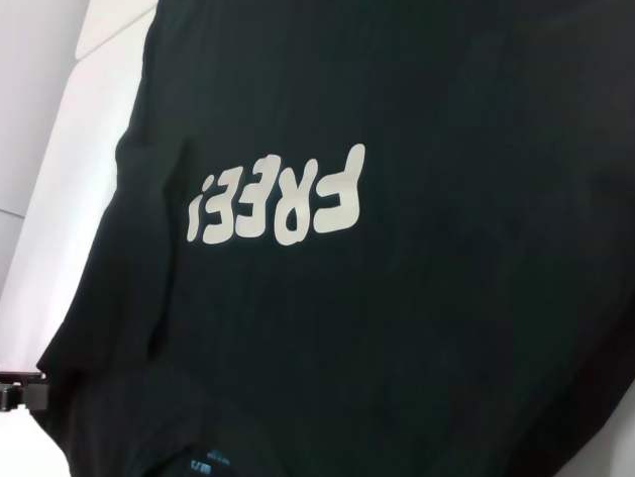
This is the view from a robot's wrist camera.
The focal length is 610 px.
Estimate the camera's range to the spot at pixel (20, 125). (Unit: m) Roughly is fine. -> 0.82 meters
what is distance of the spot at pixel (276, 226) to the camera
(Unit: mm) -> 355 millimeters
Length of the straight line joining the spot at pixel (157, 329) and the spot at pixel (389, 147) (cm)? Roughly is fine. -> 22 centimeters
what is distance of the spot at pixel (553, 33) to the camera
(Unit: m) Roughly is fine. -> 0.24 meters
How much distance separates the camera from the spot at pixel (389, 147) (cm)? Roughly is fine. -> 30 centimeters
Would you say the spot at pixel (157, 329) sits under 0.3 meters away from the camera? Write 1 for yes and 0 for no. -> 0
